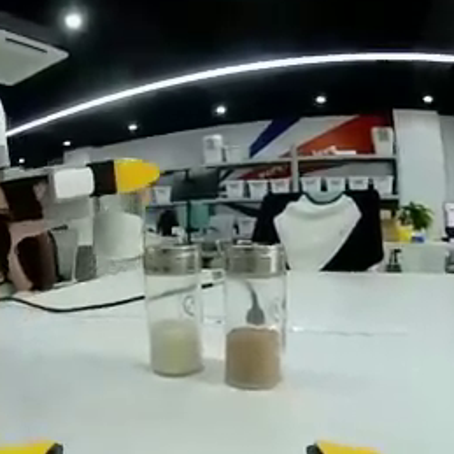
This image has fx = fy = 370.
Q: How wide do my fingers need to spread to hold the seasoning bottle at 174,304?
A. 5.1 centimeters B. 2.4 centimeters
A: A
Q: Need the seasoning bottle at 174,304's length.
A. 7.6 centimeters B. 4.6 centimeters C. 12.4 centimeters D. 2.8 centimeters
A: C
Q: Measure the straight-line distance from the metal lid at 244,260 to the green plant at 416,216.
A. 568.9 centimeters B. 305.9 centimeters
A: B
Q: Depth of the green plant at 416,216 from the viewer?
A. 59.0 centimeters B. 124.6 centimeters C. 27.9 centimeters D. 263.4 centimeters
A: D
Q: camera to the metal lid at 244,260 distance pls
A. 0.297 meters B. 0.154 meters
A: A
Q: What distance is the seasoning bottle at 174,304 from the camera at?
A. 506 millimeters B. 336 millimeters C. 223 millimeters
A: B
